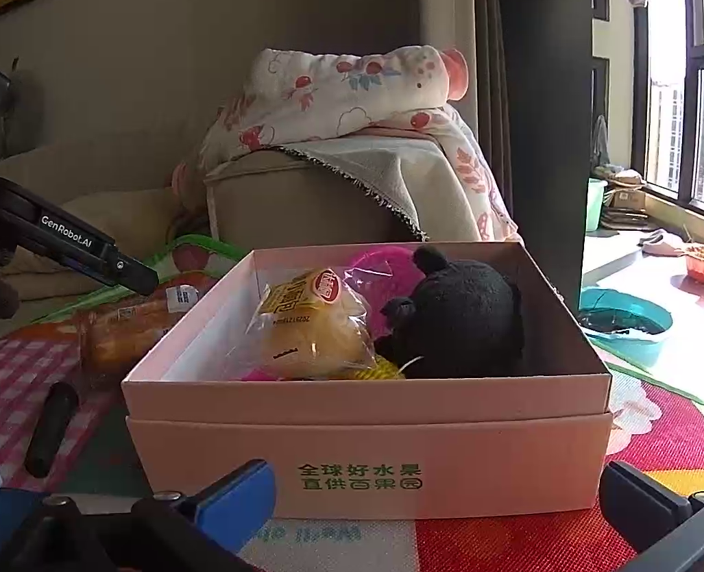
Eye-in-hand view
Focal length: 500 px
Query: If I'm looking through this camera, how far away is the surface at (323, 468)?
Result: It's about 19.1 cm away.
Query: If I'm looking through this camera, how far away is the surface at (478, 302)?
Result: It's about 26.4 cm away.
Query: If I'm looking through this camera, how far away is the surface at (288, 59)?
Result: It's about 59.8 cm away.
Query: If I'm looking through this camera, how far away is the surface at (288, 292)?
Result: It's about 28.4 cm away.
Query: If I'm looking through this camera, how far away is the surface at (22, 168)?
Result: It's about 113.4 cm away.
Query: If I'm looking through this camera, how far away is the surface at (277, 533)?
Result: It's about 19.8 cm away.
